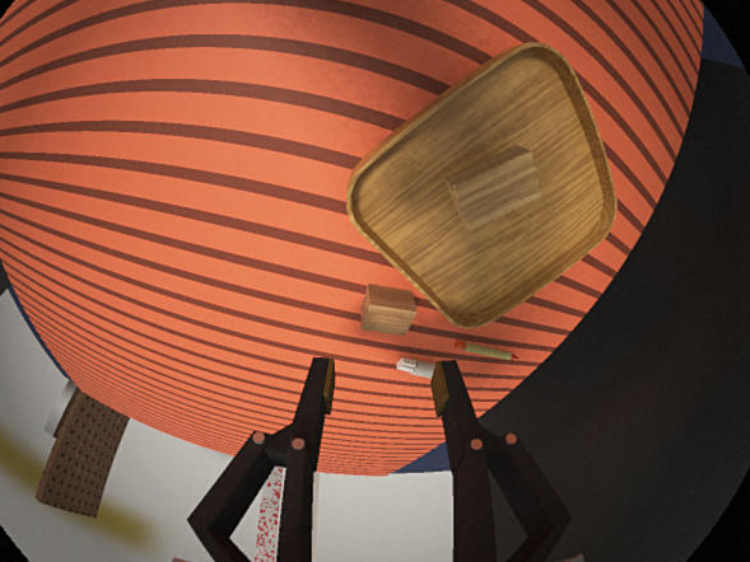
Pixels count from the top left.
remaining end effector advance to the pen at 483,350: 9.3 centimetres
required lateral move for the block at 494,186: right
range to the plug at 417,366 from gripper tips: 13.2 centimetres
the block at 387,309 separation from fingertips: 6.2 centimetres
the tray at 464,137 forward separation from fingertips along the tool axis: 6.7 centimetres
the surface at 571,258 distance (gripper tips): 17.4 centimetres
